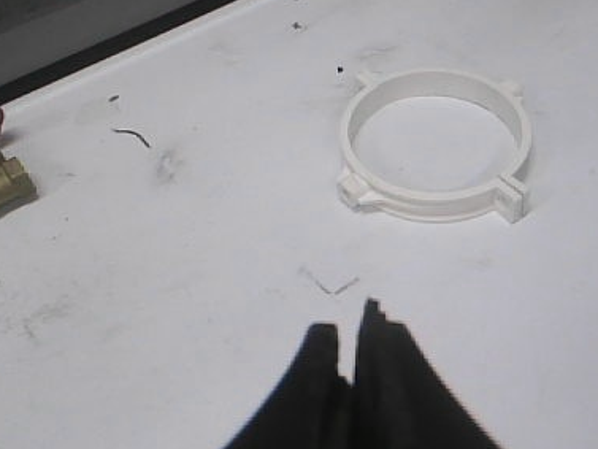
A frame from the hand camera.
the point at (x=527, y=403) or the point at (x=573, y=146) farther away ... the point at (x=573, y=146)
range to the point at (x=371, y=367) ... 11.0 cm
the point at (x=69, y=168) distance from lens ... 51.7 cm
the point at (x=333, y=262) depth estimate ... 44.7 cm
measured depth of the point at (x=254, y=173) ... 49.9 cm
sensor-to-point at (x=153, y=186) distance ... 50.1 cm
